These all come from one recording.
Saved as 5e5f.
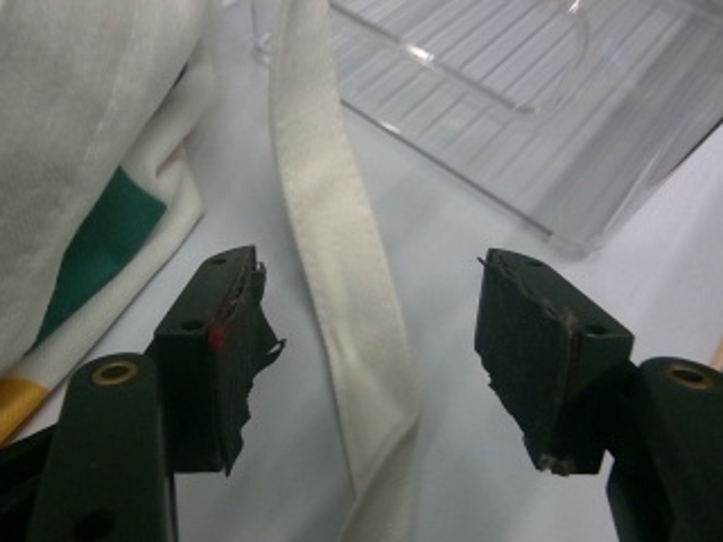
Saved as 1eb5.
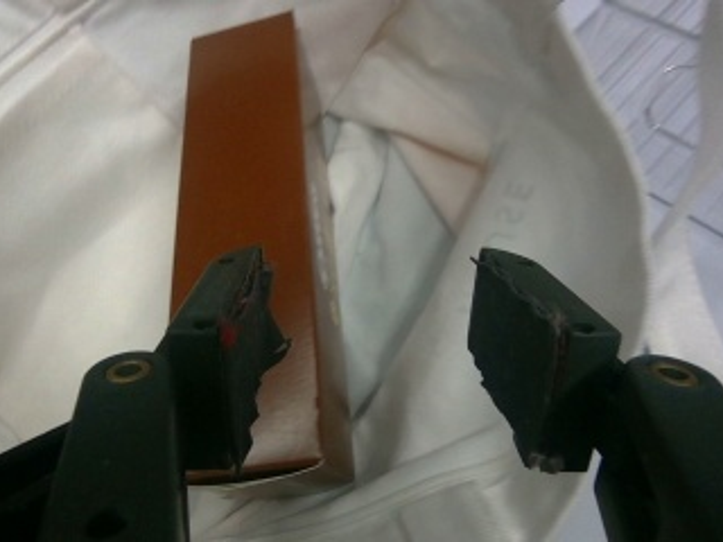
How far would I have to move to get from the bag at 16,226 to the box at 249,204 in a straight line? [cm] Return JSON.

{"answer_cm": 11.6}

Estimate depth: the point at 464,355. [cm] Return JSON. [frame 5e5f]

{"answer_cm": 14.2}

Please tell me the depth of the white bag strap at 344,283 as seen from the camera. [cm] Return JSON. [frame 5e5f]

{"answer_cm": 13.7}

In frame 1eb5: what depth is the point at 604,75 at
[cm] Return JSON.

{"answer_cm": 27.1}

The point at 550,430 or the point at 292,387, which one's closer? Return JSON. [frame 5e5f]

{"answer": "point at 550,430"}

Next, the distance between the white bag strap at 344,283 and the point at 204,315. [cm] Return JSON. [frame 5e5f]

{"answer_cm": 6.5}

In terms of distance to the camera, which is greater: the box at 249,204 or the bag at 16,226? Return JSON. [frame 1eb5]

{"answer": "bag"}

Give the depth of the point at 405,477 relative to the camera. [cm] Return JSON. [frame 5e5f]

{"answer_cm": 12.1}

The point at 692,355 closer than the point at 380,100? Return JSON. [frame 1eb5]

{"answer": true}

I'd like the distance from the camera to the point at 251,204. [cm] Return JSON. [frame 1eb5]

{"answer_cm": 16.6}

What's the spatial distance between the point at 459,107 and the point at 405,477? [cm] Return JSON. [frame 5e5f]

{"answer_cm": 14.1}

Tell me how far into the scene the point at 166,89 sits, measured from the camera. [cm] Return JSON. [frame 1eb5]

{"answer_cm": 23.6}

